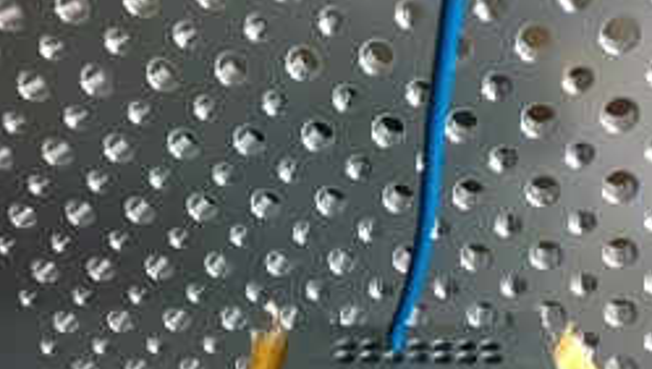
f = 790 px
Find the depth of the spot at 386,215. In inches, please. Roughly 8.9 inches.
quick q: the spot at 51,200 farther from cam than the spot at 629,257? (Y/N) Y.
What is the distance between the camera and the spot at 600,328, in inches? Roughly 8.8 inches.
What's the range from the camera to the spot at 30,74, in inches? Roughly 9.3 inches.
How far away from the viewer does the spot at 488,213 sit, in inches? Roughly 8.5 inches.
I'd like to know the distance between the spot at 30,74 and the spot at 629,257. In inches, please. Roughly 7.0 inches.
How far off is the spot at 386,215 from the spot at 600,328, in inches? Roughly 2.8 inches.
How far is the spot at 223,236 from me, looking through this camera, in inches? Roughly 9.6 inches.
